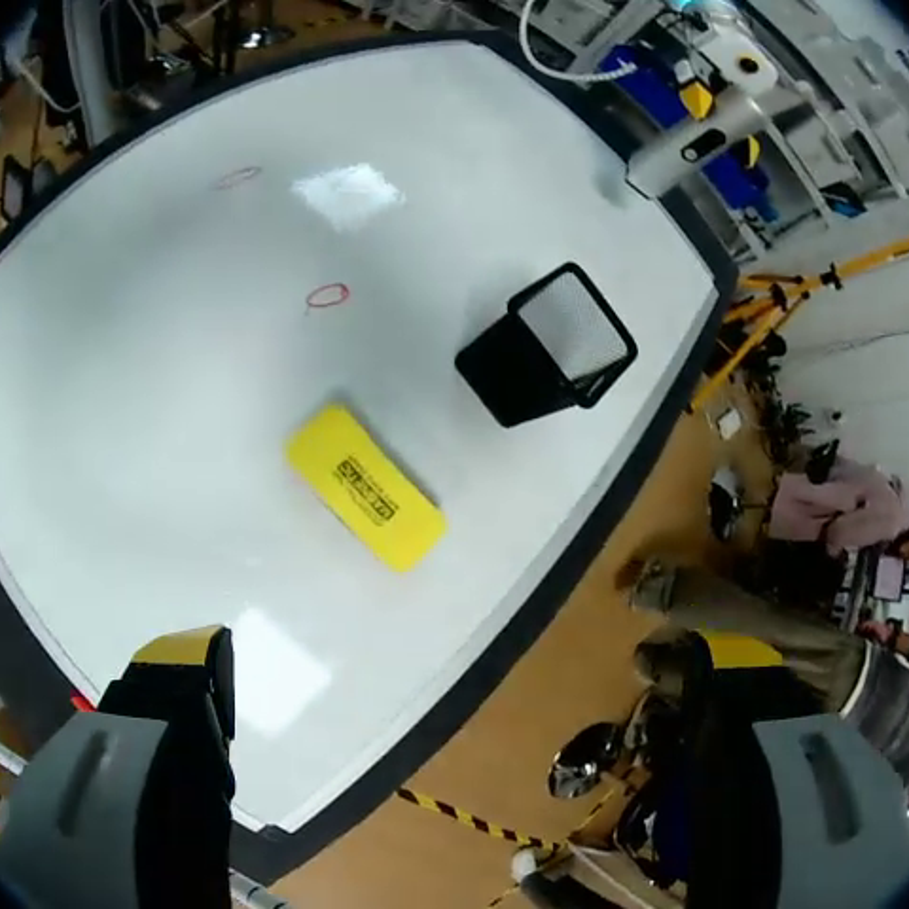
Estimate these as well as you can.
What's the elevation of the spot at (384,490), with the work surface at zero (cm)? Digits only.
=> 2.5
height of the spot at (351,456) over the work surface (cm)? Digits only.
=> 2.5
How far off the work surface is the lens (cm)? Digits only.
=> 27.3
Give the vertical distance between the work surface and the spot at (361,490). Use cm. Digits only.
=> 2.5
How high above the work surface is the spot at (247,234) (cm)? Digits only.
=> 0.0
